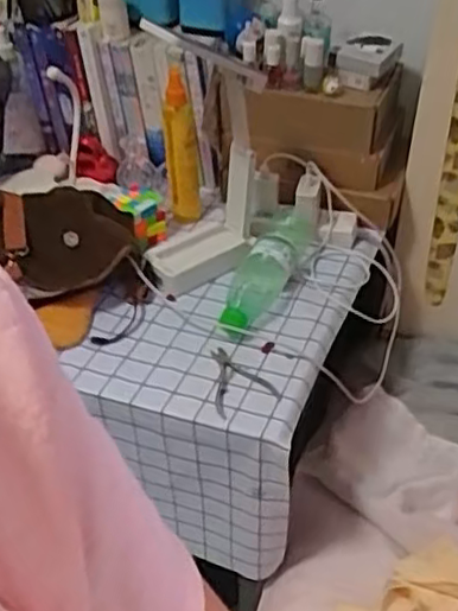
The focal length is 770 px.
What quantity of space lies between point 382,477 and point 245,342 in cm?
29.5

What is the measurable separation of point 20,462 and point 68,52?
3.226ft

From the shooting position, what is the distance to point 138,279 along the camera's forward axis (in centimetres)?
97.9

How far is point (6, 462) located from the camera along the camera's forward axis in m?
0.23

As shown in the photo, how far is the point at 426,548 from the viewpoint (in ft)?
3.06

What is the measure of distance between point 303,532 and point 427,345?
35.8 cm

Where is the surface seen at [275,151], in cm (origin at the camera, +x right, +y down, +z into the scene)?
(6.6, -21.2, 108.6)

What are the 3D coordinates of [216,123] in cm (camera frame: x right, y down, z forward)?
(-1.6, -24.8, 108.2)

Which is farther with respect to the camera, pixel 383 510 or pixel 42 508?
pixel 383 510

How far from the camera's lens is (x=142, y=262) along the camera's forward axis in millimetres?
977

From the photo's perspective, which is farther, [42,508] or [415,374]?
[415,374]

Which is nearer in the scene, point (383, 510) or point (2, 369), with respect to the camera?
point (2, 369)

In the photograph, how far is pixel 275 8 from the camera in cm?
104.3

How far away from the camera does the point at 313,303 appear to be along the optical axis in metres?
0.97

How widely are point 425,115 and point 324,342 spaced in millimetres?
394

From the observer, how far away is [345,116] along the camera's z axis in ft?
3.42

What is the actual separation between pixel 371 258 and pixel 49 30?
542 mm

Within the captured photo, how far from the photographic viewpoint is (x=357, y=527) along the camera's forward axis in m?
0.99

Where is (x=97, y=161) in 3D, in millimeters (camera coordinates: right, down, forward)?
(-193, -211, 1168)

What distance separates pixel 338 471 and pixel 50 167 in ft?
2.08

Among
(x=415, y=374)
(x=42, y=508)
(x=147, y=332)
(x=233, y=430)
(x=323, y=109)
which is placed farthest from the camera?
(x=415, y=374)

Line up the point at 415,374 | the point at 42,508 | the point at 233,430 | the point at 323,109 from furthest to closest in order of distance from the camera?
the point at 415,374 > the point at 323,109 > the point at 233,430 > the point at 42,508

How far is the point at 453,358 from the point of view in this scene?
1177mm
